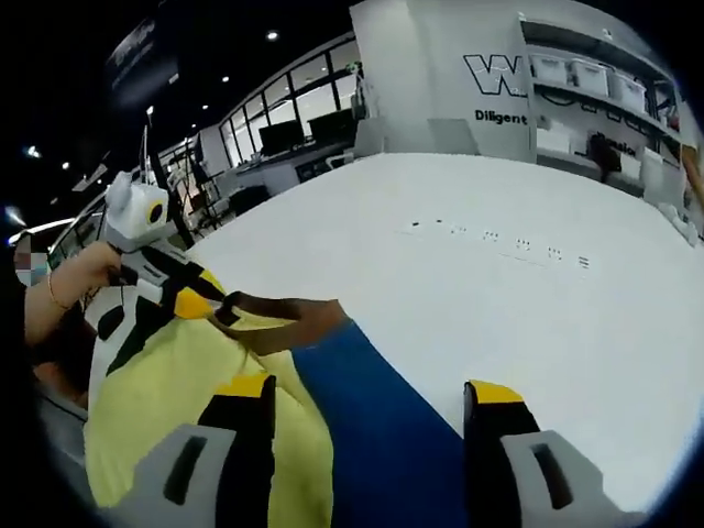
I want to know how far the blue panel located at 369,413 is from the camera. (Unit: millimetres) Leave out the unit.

112

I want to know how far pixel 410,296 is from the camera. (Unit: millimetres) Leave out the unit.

200

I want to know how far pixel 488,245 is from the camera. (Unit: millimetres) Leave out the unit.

238

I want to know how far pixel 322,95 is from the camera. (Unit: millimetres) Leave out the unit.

2855

